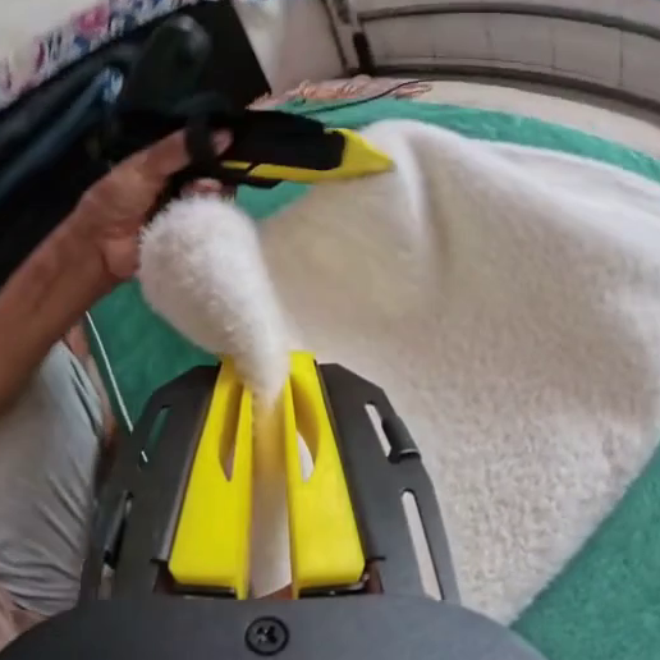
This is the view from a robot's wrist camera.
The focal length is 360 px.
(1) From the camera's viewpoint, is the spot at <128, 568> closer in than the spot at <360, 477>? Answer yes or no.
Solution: yes
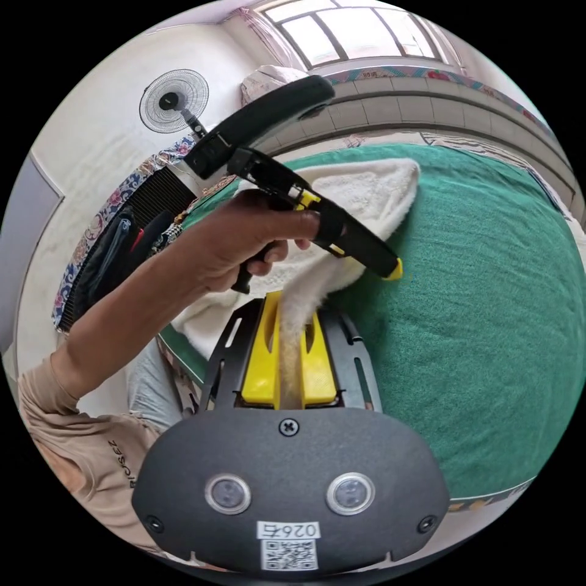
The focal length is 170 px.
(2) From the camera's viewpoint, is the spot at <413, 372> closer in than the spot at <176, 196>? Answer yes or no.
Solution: yes
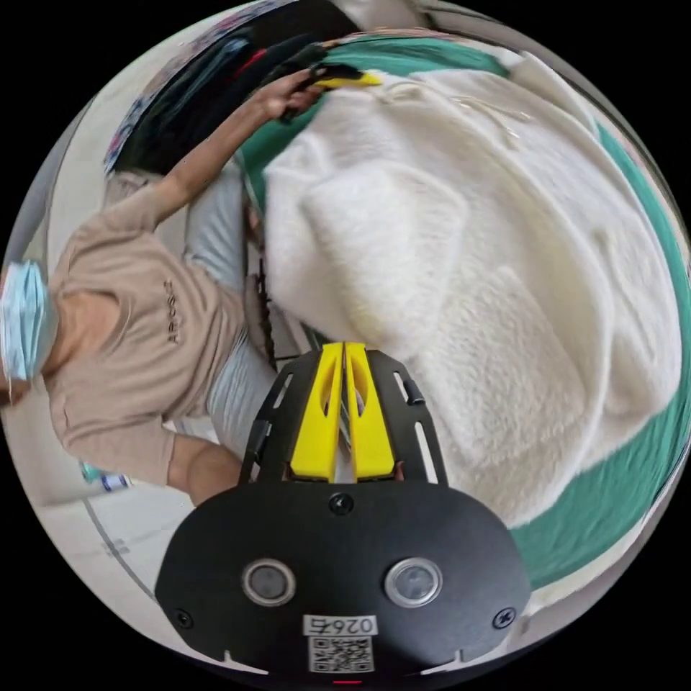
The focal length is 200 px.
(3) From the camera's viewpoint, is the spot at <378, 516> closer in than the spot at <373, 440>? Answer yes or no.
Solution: yes
